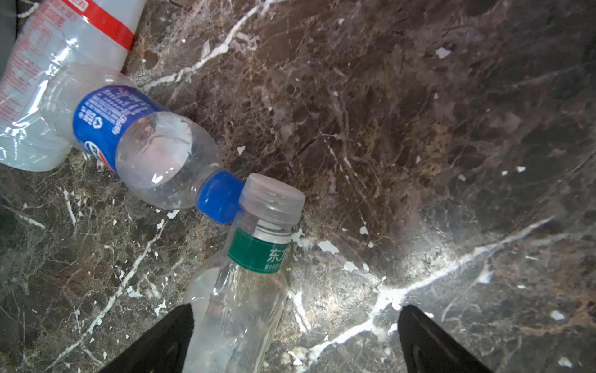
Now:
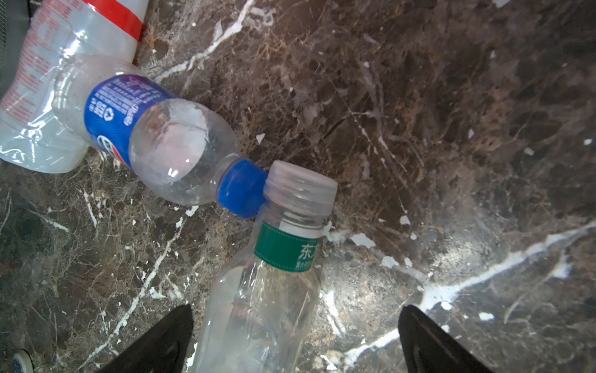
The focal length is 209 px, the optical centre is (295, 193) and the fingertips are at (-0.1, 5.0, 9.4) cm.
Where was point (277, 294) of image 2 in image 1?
[251, 294]
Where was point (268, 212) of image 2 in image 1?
[242, 219]
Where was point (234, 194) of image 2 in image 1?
[212, 202]
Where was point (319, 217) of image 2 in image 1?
[287, 225]
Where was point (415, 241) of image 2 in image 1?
[372, 249]
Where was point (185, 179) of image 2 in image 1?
[168, 183]
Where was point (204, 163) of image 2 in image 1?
[187, 171]
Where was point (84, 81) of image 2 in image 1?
[75, 88]
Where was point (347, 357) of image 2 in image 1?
[311, 352]
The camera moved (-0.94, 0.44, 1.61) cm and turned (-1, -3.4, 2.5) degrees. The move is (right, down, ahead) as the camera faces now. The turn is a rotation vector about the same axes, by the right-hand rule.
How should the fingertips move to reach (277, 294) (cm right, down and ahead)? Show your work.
Match in image 1: (251, 294)
Lens distortion: small
Corrected for the turn = (251, 294) rotated by (1, 3.4, -2.5) degrees = (268, 290)
Parallax in x = 268 − 277 = -9 px, too small to triangulate
Depth by eye ≈ 10.7 cm
Right of the camera ≈ -0.9 cm
Down from the camera ≈ 4.8 cm
Offset = (right, down, depth) − fingertips = (-0.9, 4.8, 10.7) − (-0.1, 5.0, 9.4) = (-0.8, -0.2, 1.3) cm
Between the fingers? maybe
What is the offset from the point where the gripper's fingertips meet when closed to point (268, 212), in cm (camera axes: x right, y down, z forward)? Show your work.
Match in image 1: (242, 219)
Lens distortion: small
Corrected for the turn = (242, 219) rotated by (1, 3.4, -2.5) degrees = (256, 217)
Parallax in x = 256 − 268 = -12 px
Pixels from centre = 256 − 295 = -39 px
Depth = (focal length × move right − pixels from centre × move ahead) ÷ parallax = (209 × (-0.94) − (-39) × 1.61) ÷ (-12) = (-196.46 − (-62.79)) ÷ (-12) = -133.67 ÷ (-12) = 11.1 cm
Right of the camera = (x − centre x) × depth ÷ focal length = (268 − 295) × 11.1 ÷ 209 = -1.4 cm
Down from the camera = (y − centre y) × depth ÷ focal length = (212 − 193) × 11.1 ÷ 209 = 1.0 cm
Offset = (right, down, depth) − fingertips = (-1.4, 1.0, 11.1) − (-0.1, 5.0, 9.4) = (-1.3, -4.0, 1.7) cm
Between the fingers? no
